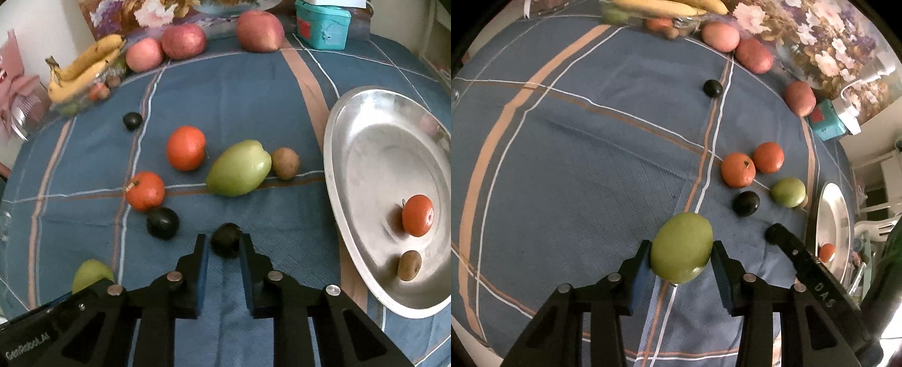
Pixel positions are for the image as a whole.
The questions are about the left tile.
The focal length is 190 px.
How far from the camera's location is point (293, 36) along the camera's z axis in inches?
10.60

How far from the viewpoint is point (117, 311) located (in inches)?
1.97

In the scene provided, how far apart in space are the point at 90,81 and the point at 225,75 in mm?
237

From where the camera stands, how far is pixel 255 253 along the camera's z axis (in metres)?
0.10

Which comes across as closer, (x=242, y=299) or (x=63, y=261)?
(x=242, y=299)

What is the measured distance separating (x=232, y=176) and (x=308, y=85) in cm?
15.6

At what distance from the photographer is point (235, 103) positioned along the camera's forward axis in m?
0.20

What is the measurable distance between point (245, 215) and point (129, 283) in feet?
0.41

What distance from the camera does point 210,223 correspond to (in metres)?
0.15

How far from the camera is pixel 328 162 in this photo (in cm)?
12.5

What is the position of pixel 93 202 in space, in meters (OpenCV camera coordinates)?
(-0.155, 0.021, 0.189)

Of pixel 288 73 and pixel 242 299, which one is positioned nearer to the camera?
pixel 242 299

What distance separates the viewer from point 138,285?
0.466 feet

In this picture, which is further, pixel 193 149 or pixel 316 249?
pixel 193 149

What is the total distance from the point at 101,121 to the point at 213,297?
29.4cm

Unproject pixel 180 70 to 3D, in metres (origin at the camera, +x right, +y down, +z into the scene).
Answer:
(-0.069, -0.179, 0.260)

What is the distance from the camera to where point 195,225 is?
6.16 inches

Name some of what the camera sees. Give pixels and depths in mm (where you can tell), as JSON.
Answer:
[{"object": "blue plaid tablecloth", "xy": [241, 84], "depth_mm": 215}, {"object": "pale wall", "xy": [65, 12]}]
